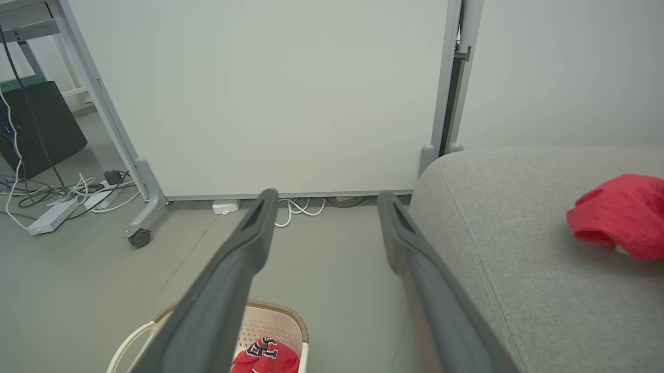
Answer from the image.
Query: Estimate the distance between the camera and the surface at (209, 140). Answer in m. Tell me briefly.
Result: The surface at (209, 140) sits about 0.802m away.
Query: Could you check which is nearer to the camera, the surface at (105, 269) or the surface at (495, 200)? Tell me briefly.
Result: The surface at (495, 200) is nearer the lens.
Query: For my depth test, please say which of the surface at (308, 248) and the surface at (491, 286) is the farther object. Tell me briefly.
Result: Farther: the surface at (308, 248)
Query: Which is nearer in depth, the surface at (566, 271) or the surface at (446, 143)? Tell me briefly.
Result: The nearer one is the surface at (566, 271).
